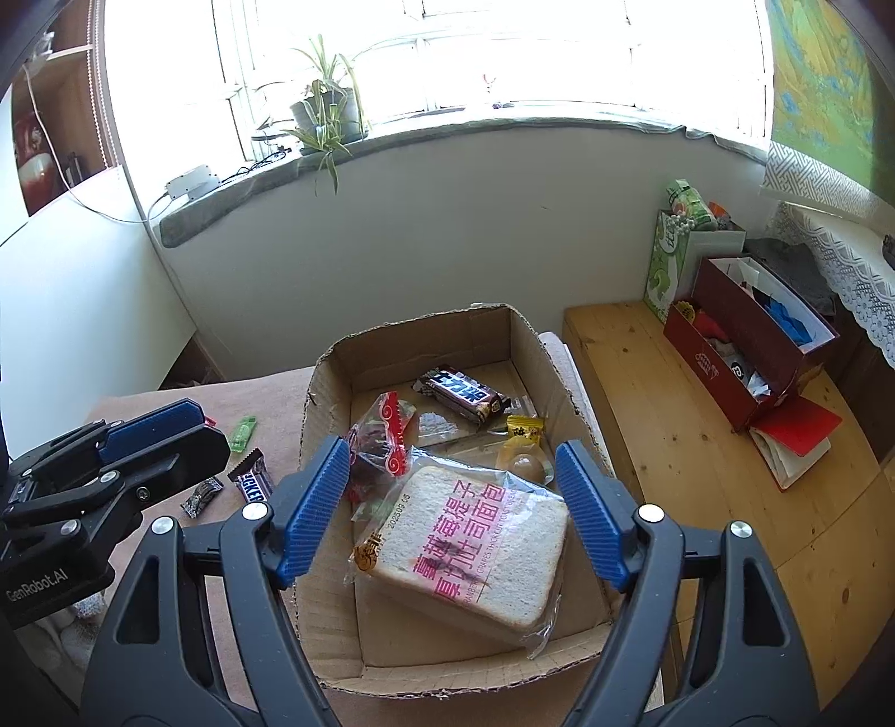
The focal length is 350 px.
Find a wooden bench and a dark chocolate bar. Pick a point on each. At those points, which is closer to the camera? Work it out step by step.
Wooden bench: at (700, 448), depth ≈ 45.5 cm
Dark chocolate bar: at (462, 393), depth ≈ 26.6 cm
Compare the depths: 26.6 < 45.5
Closer: dark chocolate bar
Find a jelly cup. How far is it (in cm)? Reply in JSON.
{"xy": [523, 465], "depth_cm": 22.1}
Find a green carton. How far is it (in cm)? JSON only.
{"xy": [669, 263], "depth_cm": 61.7}
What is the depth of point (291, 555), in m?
0.06
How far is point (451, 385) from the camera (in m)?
0.27
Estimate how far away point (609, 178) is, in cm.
57.2
